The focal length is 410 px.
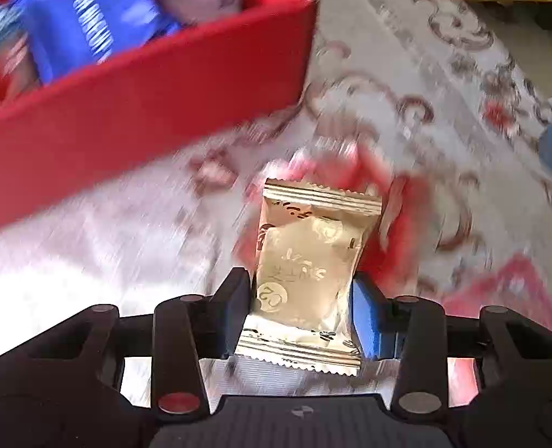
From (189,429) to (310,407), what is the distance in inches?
0.81

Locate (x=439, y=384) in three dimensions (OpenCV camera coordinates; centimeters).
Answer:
(2.9, 3.0, 6.5)

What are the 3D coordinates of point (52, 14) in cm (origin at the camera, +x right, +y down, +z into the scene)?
(-10.9, -9.6, 15.4)

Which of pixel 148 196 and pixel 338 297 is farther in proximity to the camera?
pixel 148 196

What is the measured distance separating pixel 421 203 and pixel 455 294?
0.046m

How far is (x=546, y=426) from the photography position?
4.9 centimetres

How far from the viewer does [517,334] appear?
0.262 feet

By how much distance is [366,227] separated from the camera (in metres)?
0.149

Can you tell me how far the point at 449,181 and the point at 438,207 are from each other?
1.7cm

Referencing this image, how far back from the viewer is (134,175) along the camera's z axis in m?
0.184

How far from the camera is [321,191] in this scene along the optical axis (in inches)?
6.08

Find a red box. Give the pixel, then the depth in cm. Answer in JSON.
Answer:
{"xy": [95, 115], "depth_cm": 13.4}

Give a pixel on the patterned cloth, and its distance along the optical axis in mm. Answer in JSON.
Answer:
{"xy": [412, 39], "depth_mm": 224}

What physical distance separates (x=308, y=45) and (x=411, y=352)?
13.2 cm

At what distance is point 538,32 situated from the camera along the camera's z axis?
61.4cm

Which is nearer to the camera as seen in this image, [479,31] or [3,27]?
[3,27]

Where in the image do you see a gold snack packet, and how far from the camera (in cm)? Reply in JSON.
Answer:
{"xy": [309, 262], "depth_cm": 14.9}

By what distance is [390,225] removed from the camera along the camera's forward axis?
182mm

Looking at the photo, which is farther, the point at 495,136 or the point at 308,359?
the point at 495,136

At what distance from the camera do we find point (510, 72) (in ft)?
0.719
